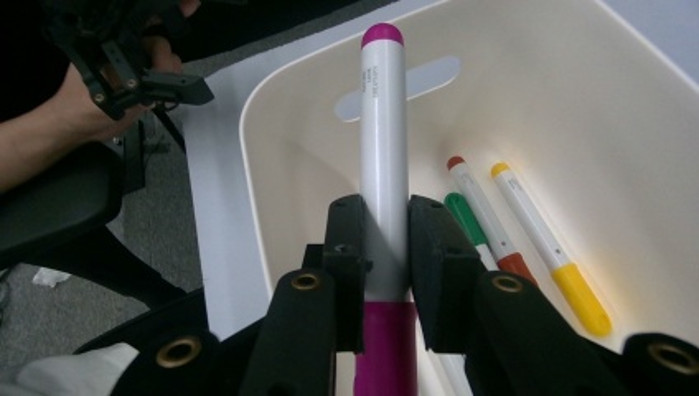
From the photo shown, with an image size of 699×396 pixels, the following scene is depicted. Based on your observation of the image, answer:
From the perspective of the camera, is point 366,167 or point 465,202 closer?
point 366,167

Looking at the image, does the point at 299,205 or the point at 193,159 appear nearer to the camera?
the point at 299,205

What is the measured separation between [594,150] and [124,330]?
559 millimetres

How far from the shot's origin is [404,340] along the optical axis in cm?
8.5

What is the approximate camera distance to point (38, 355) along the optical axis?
1055 mm

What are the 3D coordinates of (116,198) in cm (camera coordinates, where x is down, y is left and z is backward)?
(0.1, 22.1, -33.8)

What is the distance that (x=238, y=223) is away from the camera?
32.4 cm

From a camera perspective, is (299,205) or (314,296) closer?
(314,296)

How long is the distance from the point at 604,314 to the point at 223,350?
0.251 m

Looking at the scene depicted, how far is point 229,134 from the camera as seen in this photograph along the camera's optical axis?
0.367 m

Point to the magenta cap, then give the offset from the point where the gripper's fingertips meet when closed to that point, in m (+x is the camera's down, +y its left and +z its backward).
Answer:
[386, 348], offset (0.029, 0.000, 0.029)

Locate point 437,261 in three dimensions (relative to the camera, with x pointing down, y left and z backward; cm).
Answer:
(1.2, -1.7, -7.0)

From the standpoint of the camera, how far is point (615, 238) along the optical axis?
0.700 feet

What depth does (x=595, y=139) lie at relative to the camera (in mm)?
199

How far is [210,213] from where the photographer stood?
33.4 centimetres

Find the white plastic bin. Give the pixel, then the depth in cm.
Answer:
(272, 215), 17.1 cm

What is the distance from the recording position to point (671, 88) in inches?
5.68

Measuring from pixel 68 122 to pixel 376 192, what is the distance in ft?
1.077

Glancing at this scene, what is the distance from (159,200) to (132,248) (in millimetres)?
175
